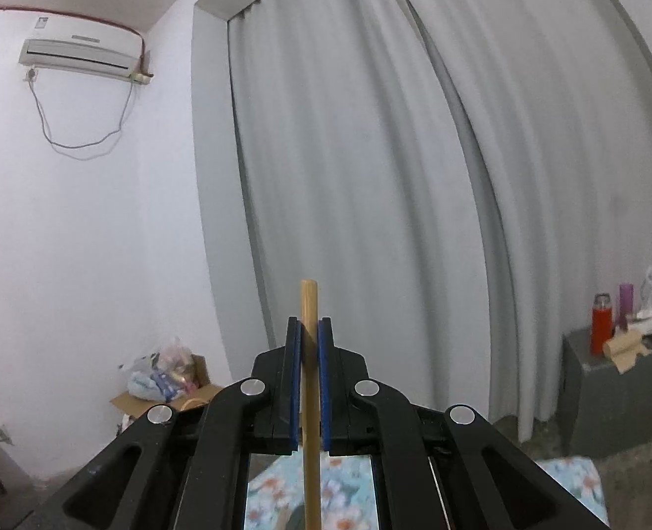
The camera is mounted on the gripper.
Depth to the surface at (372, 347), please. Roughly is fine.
49in.
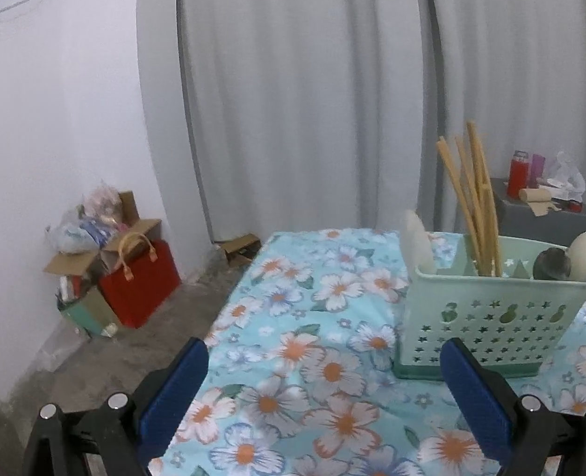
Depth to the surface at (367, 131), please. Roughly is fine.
44in.
